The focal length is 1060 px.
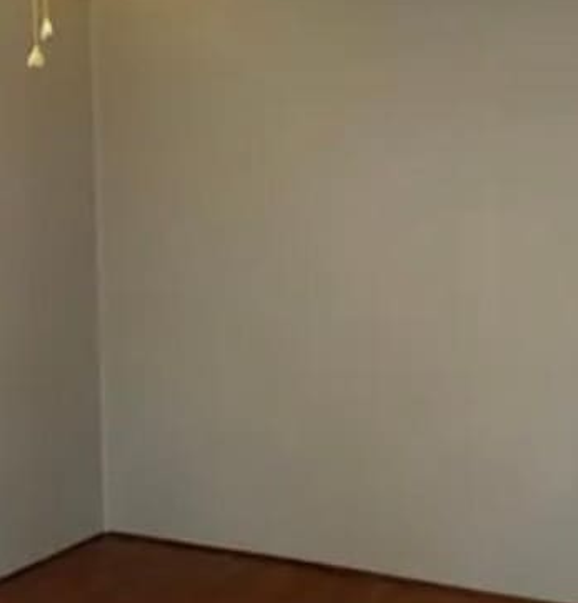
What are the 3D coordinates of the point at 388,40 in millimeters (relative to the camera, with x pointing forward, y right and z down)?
(4307, 407, -1060)

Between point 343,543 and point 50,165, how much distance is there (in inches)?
82.6

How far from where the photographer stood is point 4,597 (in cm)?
431

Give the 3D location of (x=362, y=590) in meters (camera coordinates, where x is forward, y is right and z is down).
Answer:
(4.39, 0.30, 1.20)

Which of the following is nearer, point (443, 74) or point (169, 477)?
point (443, 74)

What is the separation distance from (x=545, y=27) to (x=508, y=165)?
1.76ft

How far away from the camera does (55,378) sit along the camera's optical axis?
4.77 m

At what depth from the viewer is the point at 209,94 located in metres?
4.71

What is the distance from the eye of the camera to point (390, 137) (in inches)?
171

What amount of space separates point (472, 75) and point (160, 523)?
251 cm

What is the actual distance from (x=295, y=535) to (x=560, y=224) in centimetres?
179

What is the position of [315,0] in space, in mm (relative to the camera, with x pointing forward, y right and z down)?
(4438, 112, -1260)

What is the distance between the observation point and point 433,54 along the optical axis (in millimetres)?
4232

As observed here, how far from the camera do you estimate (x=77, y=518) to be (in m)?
4.95

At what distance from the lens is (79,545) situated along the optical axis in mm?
4940

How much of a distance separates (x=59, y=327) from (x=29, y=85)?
3.51ft

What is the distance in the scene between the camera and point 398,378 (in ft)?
14.4

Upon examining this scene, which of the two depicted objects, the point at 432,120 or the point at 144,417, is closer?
the point at 432,120

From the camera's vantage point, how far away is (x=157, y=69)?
4813mm

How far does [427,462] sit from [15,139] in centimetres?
219

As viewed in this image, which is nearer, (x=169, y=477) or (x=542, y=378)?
(x=542, y=378)
